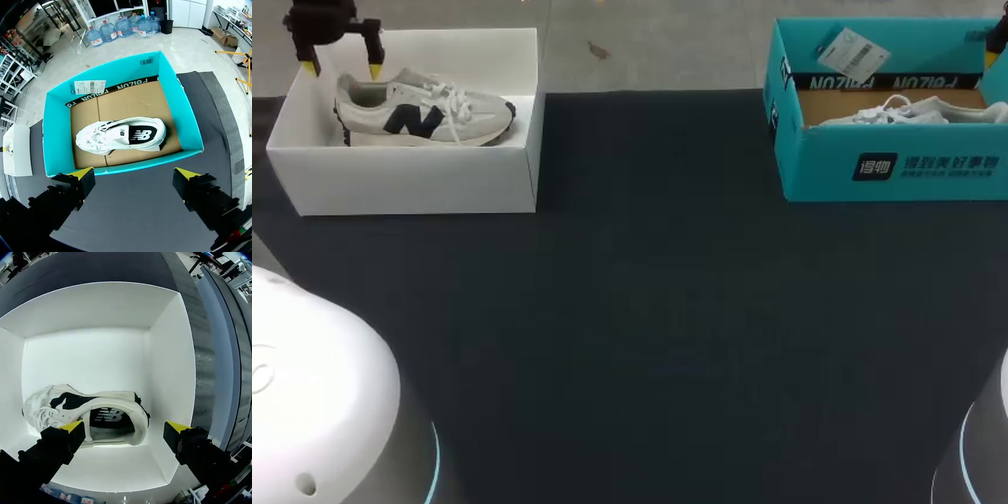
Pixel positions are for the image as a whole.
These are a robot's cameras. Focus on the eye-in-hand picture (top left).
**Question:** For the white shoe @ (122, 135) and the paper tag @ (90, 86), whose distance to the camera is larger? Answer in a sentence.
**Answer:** Of the white shoe @ (122, 135) and the paper tag @ (90, 86), the more remote from the camera is the paper tag.

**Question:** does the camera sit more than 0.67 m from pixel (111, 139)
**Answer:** no

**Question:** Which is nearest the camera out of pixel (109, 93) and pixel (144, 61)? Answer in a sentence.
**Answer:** From the camera's viewpoint, the closer of pixel (109, 93) and pixel (144, 61) is pixel (144, 61).

